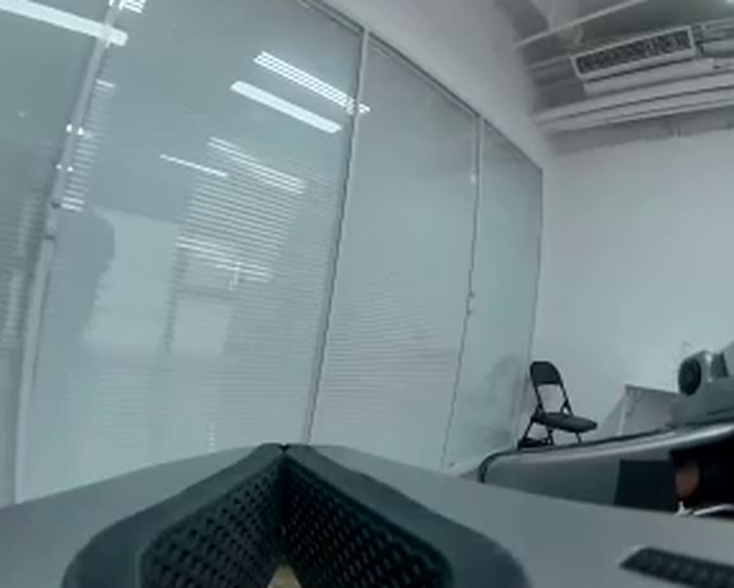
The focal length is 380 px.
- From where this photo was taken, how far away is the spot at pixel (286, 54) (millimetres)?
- about 1390 millimetres
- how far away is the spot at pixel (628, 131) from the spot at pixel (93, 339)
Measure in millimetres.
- about 4024 millimetres
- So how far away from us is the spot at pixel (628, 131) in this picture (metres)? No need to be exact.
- about 2.99 metres
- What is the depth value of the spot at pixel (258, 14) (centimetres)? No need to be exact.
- about 128 centimetres
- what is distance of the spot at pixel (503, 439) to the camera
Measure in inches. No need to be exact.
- about 117 inches
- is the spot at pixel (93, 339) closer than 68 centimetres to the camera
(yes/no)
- no
